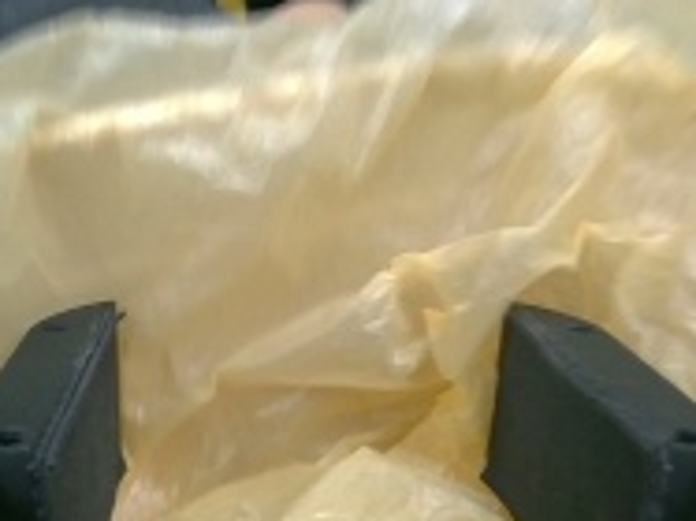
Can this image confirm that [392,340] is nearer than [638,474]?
No

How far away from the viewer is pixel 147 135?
0.305 feet

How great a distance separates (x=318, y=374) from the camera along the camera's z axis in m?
0.110

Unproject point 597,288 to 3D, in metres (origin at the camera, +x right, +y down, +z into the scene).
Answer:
(0.032, 0.004, 0.109)

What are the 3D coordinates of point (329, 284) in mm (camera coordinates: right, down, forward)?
(-3, 3, 112)

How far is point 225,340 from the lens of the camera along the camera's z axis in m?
0.107

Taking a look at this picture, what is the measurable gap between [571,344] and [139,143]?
0.054m

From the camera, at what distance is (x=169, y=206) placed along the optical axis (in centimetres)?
9.5

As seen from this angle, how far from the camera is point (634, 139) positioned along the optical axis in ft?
0.375

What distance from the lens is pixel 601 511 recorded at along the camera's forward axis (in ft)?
0.267

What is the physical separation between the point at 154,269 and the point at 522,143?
0.171 ft

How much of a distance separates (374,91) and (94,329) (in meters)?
0.045

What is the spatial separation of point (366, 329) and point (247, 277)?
0.017 metres

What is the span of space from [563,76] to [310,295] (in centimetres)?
4.4

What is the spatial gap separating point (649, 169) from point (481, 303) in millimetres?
30

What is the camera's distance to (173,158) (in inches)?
3.68

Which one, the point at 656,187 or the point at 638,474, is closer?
the point at 638,474

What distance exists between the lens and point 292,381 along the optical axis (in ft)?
0.361

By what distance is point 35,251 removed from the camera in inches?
3.59

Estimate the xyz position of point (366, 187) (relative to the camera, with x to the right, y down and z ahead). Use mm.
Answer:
(2, -9, 107)
